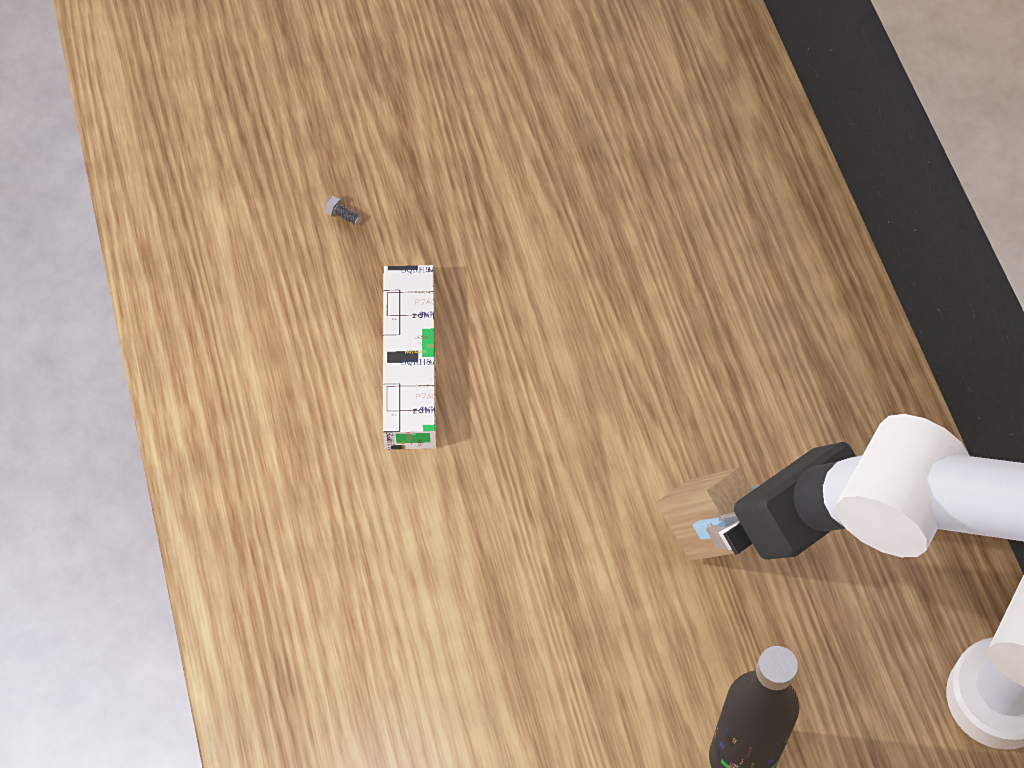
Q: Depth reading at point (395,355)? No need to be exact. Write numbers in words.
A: One hundred seventy-three centimetres.
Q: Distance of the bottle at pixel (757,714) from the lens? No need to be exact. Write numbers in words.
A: One hundred forty-two centimetres.
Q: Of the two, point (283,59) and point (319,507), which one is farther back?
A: Point (283,59).
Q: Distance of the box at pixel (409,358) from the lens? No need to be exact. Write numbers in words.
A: One hundred seventy-three centimetres.
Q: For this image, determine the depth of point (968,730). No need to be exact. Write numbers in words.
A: One hundred fifty-seven centimetres.
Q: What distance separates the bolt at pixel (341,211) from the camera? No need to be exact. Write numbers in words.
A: One hundred eighty-four centimetres.
